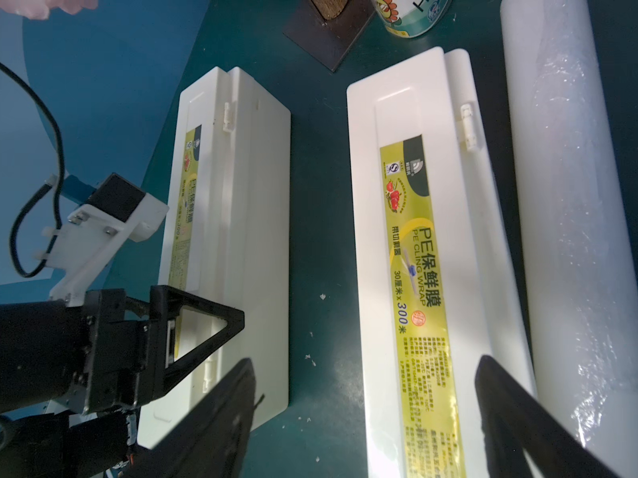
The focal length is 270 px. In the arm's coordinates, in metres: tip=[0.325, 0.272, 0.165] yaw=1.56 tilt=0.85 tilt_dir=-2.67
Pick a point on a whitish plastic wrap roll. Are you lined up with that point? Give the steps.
Whitish plastic wrap roll: at (599, 384)
Spot straight below the gripper: (415, 353)
Gap right in the picture: about 0.087 m
Gap up in the picture: about -0.012 m
Picture right, in the arm's axes = (cos(yaw), sin(yaw)) = (cos(1.56), sin(1.56)) = (0.011, 1.000)
Picture up, in the arm's axes = (-sin(yaw), cos(yaw)) = (-1.000, 0.011)
Move = gap right * picture right + gap up * picture up = 0.087 * (0.011, 1.000) + (-0.012) * (-1.000, 0.011) = (0.013, 0.087) m
New position = tip + move = (0.325, 0.272) + (0.013, 0.087) = (0.338, 0.359) m
Length of the move = sqrt(0.013^2 + 0.087^2) = 0.088 m
Lined up (within 0.02 m)? 0.088 >= 0.02, so no
